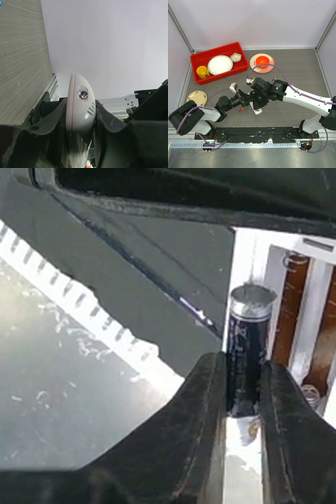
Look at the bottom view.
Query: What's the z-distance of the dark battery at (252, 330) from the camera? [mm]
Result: The distance between the lens and the dark battery at (252, 330) is 135 millimetres.
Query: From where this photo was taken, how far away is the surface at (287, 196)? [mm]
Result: By my estimate, the surface at (287, 196) is 108 millimetres from the camera.
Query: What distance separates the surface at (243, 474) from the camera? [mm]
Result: The range from the camera to the surface at (243, 474) is 411 millimetres.
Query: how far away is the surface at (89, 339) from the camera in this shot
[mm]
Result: The z-distance from the camera to the surface at (89, 339) is 410 millimetres.
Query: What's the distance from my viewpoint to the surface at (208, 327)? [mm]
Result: From where the picture was taken, the surface at (208, 327) is about 362 millimetres away.
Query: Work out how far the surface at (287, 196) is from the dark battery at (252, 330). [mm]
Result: The distance from the surface at (287, 196) to the dark battery at (252, 330) is 37 millimetres.
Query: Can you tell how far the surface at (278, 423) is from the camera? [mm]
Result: Seen from the camera, the surface at (278, 423) lies at a depth of 96 millimetres.
